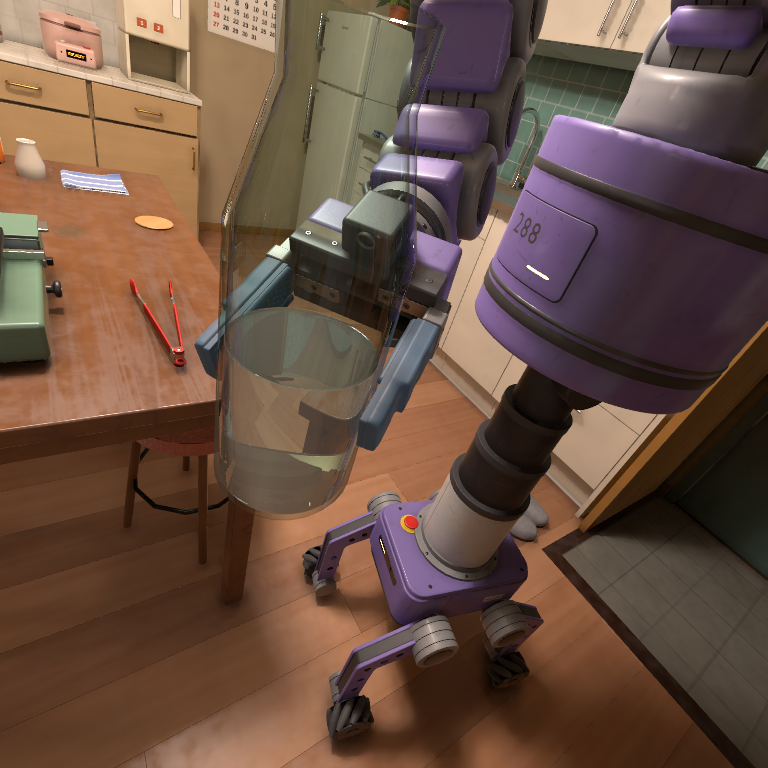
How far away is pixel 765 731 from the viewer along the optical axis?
46.92 inches

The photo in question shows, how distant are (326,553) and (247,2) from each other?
9.904 feet

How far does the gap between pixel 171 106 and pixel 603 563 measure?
282.2 cm

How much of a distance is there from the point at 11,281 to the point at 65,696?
0.836m

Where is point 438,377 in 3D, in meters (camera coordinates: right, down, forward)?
(0.295, -0.035, 2.269)

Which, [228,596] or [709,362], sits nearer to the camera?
[709,362]

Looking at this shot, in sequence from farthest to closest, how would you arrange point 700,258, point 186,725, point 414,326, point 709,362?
point 186,725
point 709,362
point 700,258
point 414,326

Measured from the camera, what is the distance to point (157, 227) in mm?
1067

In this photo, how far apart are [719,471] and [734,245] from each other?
1832 mm

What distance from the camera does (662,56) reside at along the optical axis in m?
0.453

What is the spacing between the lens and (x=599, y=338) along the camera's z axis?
473mm

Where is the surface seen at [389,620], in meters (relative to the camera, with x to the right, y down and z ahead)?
(0.015, 0.654, 1.160)

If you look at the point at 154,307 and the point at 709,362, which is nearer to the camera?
the point at 709,362

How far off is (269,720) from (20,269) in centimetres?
100.2

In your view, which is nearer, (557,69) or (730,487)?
(730,487)

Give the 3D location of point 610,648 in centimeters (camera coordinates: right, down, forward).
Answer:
(68.5, 80.0, 126.9)

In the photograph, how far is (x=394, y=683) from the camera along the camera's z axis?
3.412 ft

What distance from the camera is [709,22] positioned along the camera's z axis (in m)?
0.400

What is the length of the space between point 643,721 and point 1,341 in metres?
1.639

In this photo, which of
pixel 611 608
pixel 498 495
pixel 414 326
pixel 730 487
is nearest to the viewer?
pixel 414 326

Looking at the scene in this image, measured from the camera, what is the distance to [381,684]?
3.382 ft

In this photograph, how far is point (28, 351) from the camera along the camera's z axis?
57.2 cm

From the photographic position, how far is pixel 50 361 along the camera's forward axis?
0.605m
